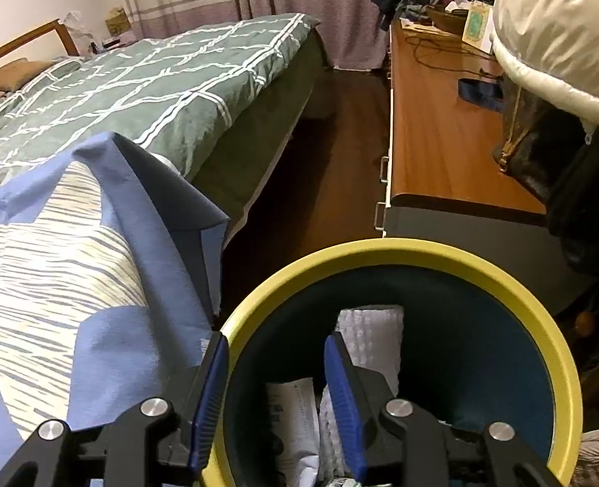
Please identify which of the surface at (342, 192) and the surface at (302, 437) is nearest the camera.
the surface at (302, 437)

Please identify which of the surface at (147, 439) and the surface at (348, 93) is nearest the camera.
the surface at (147, 439)

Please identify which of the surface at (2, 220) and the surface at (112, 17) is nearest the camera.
the surface at (2, 220)

